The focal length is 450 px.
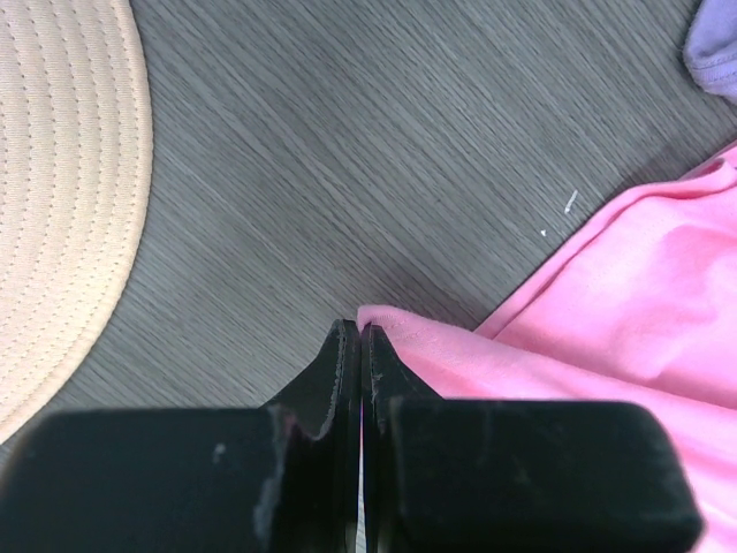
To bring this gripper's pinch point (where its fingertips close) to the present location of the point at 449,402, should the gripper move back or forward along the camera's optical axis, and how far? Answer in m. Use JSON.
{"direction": "back", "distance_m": 0.113}

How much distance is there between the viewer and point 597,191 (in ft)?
0.642

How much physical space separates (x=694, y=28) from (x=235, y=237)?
20.5 cm

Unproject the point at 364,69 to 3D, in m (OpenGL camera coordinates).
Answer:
(-0.002, 0.082, -0.176)

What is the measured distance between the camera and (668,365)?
20.6 cm

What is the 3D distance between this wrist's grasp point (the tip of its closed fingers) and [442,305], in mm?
60

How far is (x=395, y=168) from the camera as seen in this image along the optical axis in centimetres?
18.4

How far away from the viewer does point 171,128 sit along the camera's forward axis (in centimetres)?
17.2

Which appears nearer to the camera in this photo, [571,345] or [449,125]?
[449,125]

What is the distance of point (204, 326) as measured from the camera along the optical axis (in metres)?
0.188

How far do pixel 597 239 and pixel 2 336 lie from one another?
9.70 inches

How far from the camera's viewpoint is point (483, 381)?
0.203 metres

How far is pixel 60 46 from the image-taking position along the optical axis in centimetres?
15.1

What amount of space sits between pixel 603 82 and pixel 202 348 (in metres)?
0.202

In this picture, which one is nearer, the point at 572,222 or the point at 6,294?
the point at 6,294

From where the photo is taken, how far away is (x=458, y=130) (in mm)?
184

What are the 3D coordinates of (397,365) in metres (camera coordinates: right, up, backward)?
(0.006, -0.020, -0.103)

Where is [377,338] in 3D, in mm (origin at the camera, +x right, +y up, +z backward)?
(2, -16, -123)

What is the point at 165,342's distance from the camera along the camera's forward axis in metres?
0.187

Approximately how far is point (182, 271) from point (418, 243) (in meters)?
0.098

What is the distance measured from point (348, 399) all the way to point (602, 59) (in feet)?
0.598

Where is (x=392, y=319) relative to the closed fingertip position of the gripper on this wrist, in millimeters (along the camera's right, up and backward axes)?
(13, 1, -42)

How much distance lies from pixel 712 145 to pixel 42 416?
12.26 inches

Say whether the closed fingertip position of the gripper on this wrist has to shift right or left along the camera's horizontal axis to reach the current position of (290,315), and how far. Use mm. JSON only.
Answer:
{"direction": "left", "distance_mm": 30}
